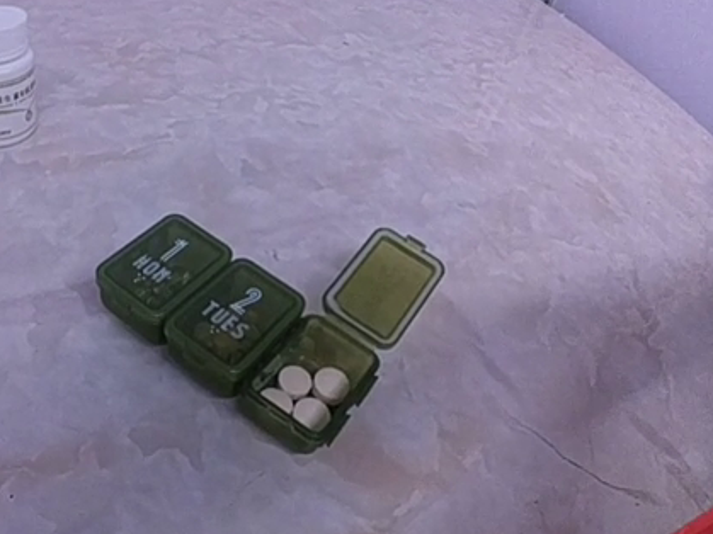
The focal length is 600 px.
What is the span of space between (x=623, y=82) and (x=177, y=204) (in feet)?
1.690

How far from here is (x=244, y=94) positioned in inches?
12.61

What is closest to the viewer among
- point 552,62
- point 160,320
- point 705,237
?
point 160,320

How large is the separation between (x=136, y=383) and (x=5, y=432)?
45 millimetres

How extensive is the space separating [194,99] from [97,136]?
63 millimetres

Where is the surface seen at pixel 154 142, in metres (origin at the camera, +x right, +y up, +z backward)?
(-0.093, 0.060, -0.267)

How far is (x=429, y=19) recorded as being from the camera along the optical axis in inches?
20.10

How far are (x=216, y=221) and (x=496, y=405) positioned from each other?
13.1 cm

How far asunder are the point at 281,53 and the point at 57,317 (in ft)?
0.812

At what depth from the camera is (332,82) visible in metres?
0.359

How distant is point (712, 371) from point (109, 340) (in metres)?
0.283

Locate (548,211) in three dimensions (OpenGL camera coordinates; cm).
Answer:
(10.8, 3.2, -32.5)

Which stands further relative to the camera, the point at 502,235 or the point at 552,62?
the point at 552,62

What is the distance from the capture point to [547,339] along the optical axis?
24.9 centimetres

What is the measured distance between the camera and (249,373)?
0.169 m

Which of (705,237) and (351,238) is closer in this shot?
(351,238)

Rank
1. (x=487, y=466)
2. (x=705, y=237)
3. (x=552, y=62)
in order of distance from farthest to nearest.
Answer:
(x=552, y=62) > (x=705, y=237) > (x=487, y=466)

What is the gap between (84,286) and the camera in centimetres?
19.7

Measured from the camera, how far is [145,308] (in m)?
0.170

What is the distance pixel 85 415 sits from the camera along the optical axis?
16.3 cm

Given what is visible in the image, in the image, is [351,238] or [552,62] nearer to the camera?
[351,238]

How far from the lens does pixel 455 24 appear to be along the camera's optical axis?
0.520 meters

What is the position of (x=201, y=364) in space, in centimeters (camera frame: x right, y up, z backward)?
(-4.4, -2.8, -16.7)
